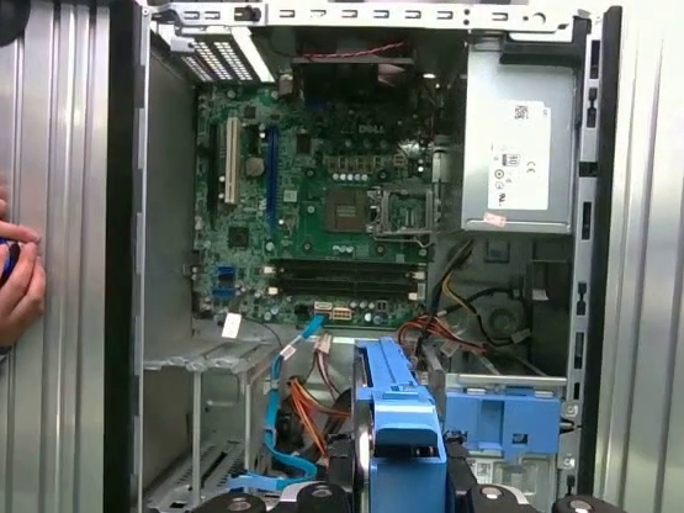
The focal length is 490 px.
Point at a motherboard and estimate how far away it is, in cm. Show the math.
Pixel: (316, 217)
Edges: (196, 200), (436, 213)
Apparent size = √((436 − 196)² + (213 − 200)²) = 240 px
True size ≈ 24.8 cm
Depth = focal length × true size / apparent size = 490 × 24.8 / 240 = 50.6 cm
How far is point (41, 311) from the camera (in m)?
0.53
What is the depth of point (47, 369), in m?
0.54
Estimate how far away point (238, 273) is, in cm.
50.8
